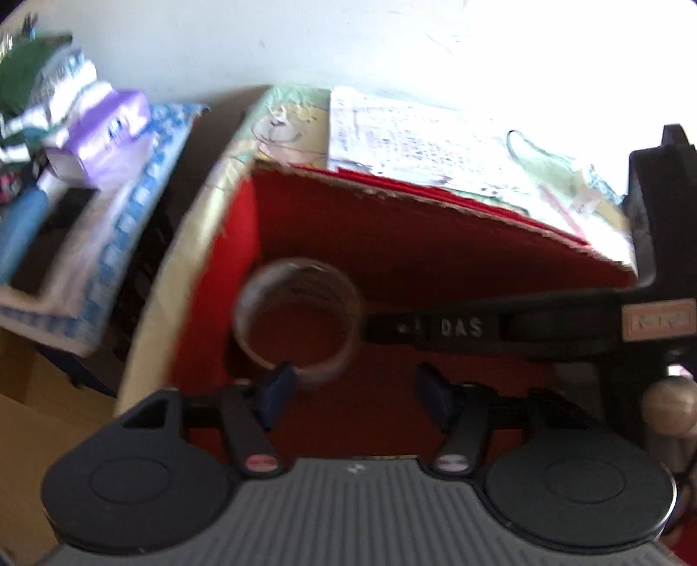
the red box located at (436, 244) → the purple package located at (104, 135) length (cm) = 44.8
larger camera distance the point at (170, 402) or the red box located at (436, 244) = red box located at (436, 244)
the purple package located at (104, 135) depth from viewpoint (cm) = 30.0
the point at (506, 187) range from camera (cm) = 38.5
